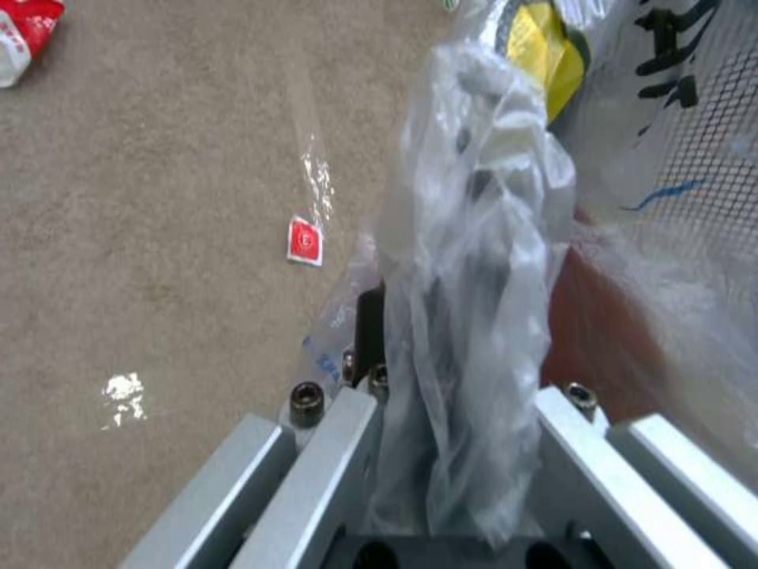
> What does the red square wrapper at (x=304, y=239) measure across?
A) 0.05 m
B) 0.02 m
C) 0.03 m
A
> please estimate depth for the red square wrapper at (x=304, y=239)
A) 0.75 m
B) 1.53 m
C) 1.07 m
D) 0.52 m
D
